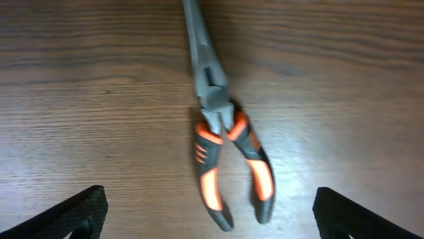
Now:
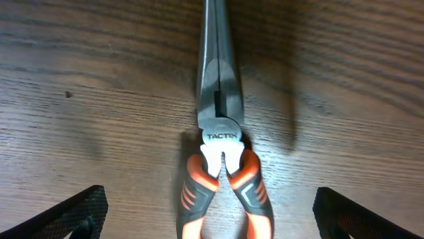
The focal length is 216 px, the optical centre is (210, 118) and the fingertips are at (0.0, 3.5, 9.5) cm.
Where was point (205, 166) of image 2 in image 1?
[208, 126]
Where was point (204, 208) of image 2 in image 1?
[215, 160]
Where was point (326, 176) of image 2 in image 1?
[306, 127]
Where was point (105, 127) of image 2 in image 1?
[135, 112]
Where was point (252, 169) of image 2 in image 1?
[242, 121]
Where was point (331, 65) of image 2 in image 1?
[284, 38]
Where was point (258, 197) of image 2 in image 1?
[252, 144]
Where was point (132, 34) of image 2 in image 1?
[145, 43]
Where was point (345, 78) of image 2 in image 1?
[297, 45]
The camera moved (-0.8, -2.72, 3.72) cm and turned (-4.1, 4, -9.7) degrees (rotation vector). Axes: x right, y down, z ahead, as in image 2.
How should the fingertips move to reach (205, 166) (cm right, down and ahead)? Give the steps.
Match in image 1: (208, 126)
Lens distortion: small
Without the rotation = (208, 126) rotated by (4.1, -4, 9.7) degrees = (193, 109)
Shift in y = 109 - 166 = -57 px
Pixels from centre = 109 - 118 = -9 px
Depth = (focal length * move down - pixels from centre * move ahead) / shift = (216 * (-2.72) - (-9) * 3.72) / (-57) = (-587.52 - (-33.48)) / (-57) = -554.04 / (-57) = 9.7 cm
Right of the camera = (x - centre x) * depth / focal length = (205 - 210) * 9.7 / 216 = -0.2 cm
Down from the camera = (y - centre y) * depth / focal length = (166 - 118) * 9.7 / 216 = 2.2 cm
From the fingertips = (right, down, depth) - fingertips = (-0.2, 2.2, 9.7) - (0.0, 3.5, 9.5) = (-0.2, -1.3, 0.2) cm
Would closing now pinch that exact spot? maybe
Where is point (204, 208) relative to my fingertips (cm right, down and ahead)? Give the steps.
Match in image 1: (215, 160)
Lens distortion: small
Without the rotation = (215, 160) rotated by (4.1, -4, 9.7) degrees = (194, 143)
Shift in y = 143 - 208 = -65 px
Pixels from centre = 143 - 118 = 25 px
Depth = (focal length * move down - pixels from centre * move ahead) / shift = (216 * (-2.72) - 25 * 3.72) / (-65) = (-587.52 - 93) / (-65) = -680.52 / (-65) = 10.5 cm
Right of the camera = (x - centre x) * depth / focal length = (204 - 210) * 10.5 / 216 = -0.3 cm
Down from the camera = (y - centre y) * depth / focal length = (208 - 118) * 10.5 / 216 = 4.4 cm
From the fingertips = (right, down, depth) - fingertips = (-0.3, 4.4, 10.5) - (0.0, 3.5, 9.5) = (-0.3, 0.9, 1.0) cm
Would closing now pinch that exact spot? maybe
